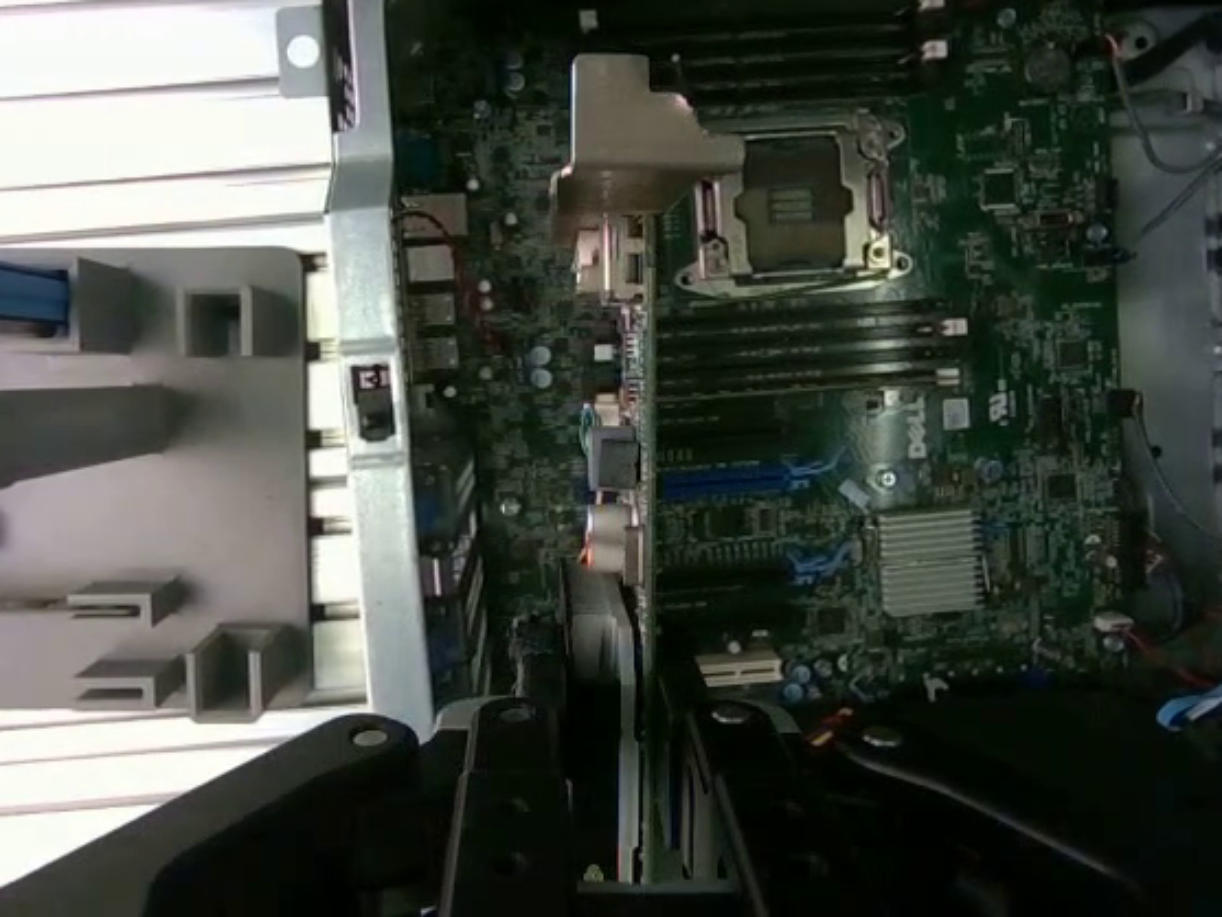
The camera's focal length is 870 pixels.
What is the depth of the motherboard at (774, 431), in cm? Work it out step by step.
Actual span ~ 26.0 cm
Endpoints: (748, 100), (796, 702)
Span in pixels = sqrt((796 - 748)**2 + (702 - 100)**2) = 604 px
Depth = focal length * actual span / span in pixels = 870 * 26.0 / 604 = 37.5 cm
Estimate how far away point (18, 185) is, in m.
0.386
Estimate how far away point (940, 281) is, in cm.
37.3
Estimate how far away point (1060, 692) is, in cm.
37.1
